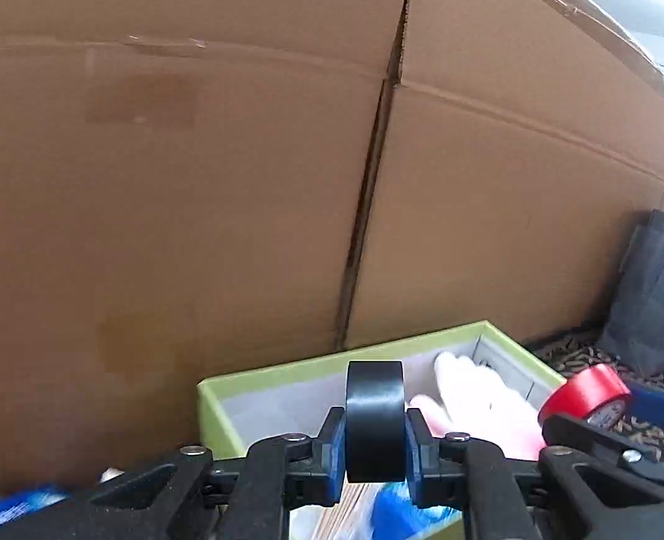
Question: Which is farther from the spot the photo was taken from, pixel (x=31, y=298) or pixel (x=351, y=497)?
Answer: Pixel (x=351, y=497).

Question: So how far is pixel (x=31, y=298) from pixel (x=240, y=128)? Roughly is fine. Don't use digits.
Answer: Sixteen centimetres.

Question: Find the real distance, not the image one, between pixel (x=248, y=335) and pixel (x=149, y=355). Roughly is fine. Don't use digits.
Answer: Seven centimetres.

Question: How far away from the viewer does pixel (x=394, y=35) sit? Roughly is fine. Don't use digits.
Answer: Twenty-nine centimetres.

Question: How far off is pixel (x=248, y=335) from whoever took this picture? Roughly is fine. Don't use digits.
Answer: Thirty-two centimetres.

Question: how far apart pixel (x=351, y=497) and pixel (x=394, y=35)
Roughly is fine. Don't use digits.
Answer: Thirty-one centimetres.

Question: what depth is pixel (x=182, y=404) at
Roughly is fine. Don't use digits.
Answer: Thirty-one centimetres.

